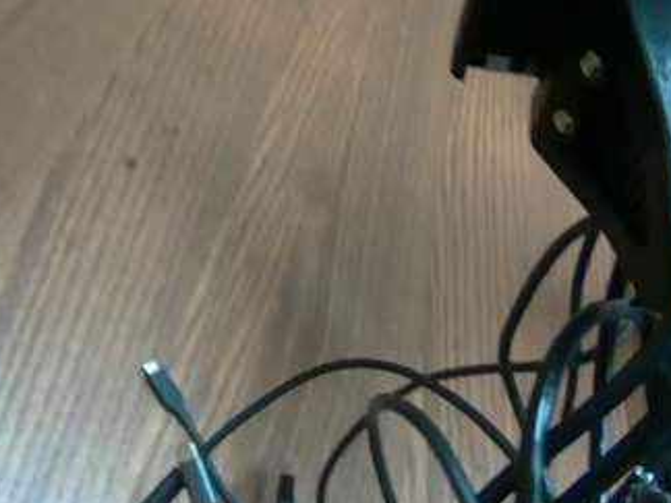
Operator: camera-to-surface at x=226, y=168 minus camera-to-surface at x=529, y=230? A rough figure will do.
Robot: About -11 cm
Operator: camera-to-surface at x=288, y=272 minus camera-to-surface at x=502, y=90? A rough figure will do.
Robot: About -25 cm
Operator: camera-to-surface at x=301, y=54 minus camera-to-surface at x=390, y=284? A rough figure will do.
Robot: About 11 cm
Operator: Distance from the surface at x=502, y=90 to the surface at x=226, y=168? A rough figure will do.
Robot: About 35 cm
